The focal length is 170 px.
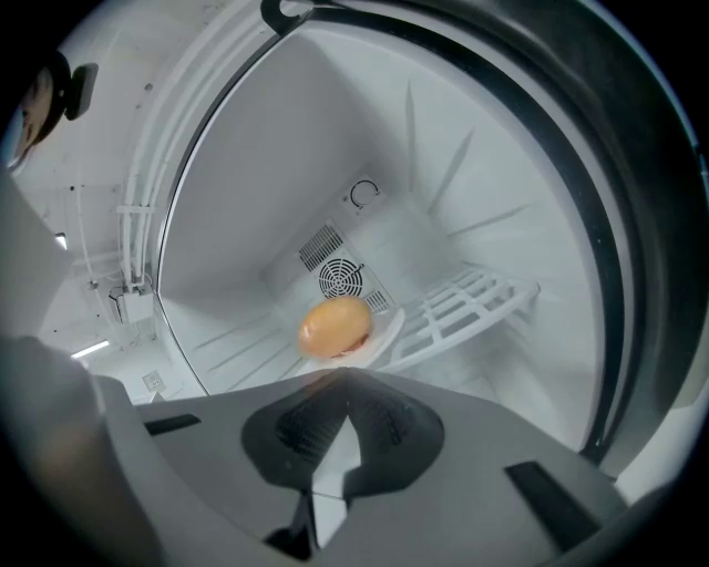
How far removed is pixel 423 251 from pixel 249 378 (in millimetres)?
342

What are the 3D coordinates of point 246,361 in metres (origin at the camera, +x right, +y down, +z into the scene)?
(-0.178, 0.130, 0.242)

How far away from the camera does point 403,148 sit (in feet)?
0.39

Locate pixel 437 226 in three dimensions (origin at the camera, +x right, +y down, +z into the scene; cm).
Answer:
(11.2, -7.7, 20.1)

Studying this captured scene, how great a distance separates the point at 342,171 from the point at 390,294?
0.21m

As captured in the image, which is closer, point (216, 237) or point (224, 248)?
point (216, 237)

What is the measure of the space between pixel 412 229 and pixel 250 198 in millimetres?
224

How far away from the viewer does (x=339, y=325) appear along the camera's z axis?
16.8cm

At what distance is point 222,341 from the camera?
0.744ft

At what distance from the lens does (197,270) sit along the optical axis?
0.20 meters

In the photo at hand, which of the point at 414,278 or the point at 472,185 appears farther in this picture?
the point at 414,278

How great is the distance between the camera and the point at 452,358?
251 mm

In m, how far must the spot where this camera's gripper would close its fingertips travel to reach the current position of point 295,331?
0.28

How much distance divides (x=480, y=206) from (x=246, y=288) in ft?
1.27

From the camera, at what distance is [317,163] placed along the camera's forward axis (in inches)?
7.27

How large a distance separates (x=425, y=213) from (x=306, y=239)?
0.21m

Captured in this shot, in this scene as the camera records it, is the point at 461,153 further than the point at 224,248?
No

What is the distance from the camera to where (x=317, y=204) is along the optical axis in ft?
0.87

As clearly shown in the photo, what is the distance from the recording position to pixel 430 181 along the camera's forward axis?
0.12 m

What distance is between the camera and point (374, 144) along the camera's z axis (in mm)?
166

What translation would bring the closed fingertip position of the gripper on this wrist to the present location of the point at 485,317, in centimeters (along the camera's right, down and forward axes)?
(8.8, -3.3, -2.1)

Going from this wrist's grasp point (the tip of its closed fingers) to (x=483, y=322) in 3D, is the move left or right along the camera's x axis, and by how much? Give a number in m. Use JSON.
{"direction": "right", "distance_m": 0.085}

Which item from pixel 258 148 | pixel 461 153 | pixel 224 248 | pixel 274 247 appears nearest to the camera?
pixel 461 153

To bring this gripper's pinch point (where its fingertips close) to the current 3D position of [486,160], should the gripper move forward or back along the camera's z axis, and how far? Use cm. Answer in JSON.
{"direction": "back", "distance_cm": 5.3}

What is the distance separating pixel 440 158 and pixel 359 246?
18.9 centimetres

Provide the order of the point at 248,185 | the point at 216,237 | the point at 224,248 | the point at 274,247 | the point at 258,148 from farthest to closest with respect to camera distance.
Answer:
the point at 274,247
the point at 224,248
the point at 216,237
the point at 248,185
the point at 258,148

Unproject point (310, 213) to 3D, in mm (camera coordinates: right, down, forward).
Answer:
(-72, -126, 276)
